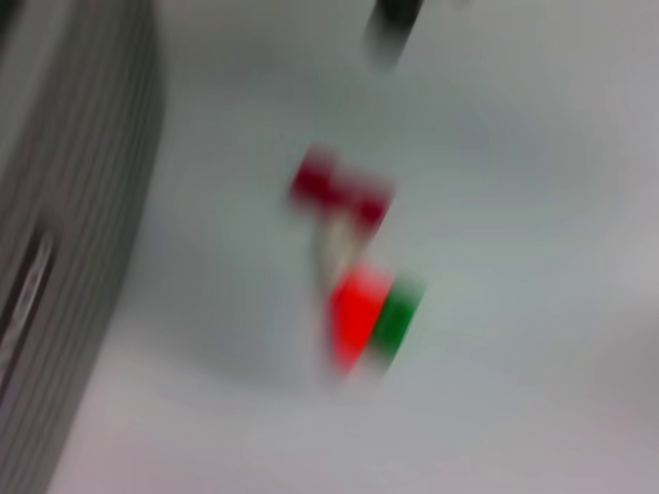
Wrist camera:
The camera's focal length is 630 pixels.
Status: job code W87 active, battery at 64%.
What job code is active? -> W87
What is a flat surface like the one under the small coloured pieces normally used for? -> It is normally used for resting things on.
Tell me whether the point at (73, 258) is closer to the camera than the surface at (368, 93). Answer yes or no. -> yes
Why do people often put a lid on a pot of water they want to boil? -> The lid keeps heat in, so the water boils sooner.
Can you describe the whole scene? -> The photo is very blurry and shows a small cluster of dark red, cream, bright red and green pieces on a pale surface. A grey, ribbed shape fills the left edge, and a small black shape pokes in at the top.
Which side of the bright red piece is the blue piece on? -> There is no blue piece; the one just to the right of the bright red piece is green.
